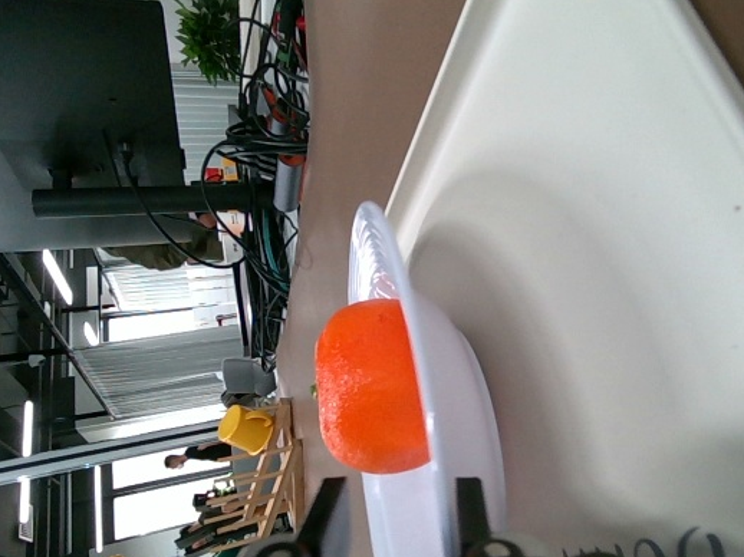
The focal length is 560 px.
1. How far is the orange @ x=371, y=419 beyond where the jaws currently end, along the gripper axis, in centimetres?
4.9 cm in the pointing direction.
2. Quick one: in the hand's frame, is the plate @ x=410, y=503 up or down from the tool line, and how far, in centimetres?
It's 6.4 cm down.
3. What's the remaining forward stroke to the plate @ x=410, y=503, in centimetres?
The plate @ x=410, y=503: 13.1 cm.
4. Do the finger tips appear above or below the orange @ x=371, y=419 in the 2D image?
In the 2D image, the finger tips are below the orange @ x=371, y=419.
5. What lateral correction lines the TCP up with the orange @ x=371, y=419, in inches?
That's 0.5 in left.
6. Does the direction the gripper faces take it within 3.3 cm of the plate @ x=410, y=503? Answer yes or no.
no
